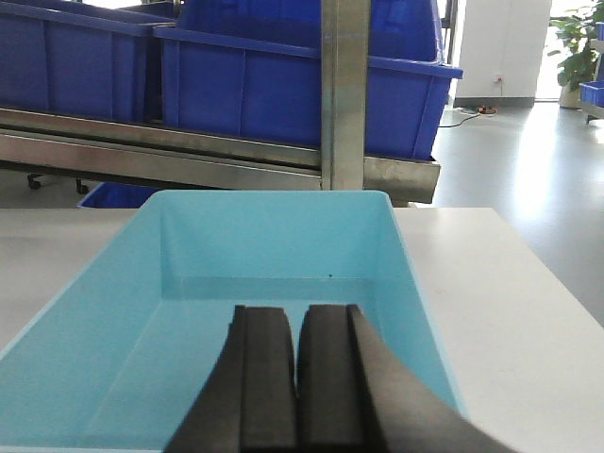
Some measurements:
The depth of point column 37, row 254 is 55.8 cm.
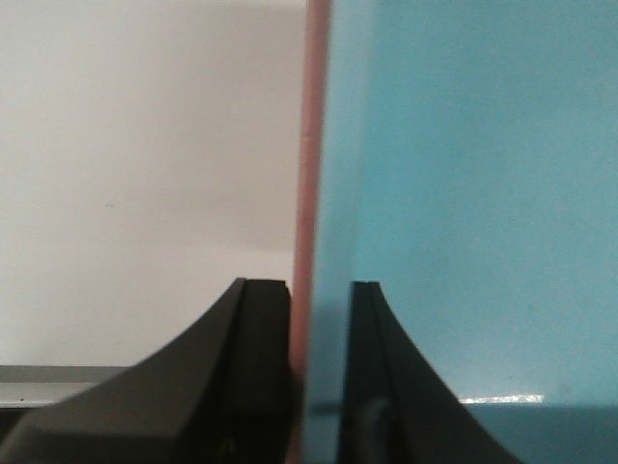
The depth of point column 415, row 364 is 8.3 cm.
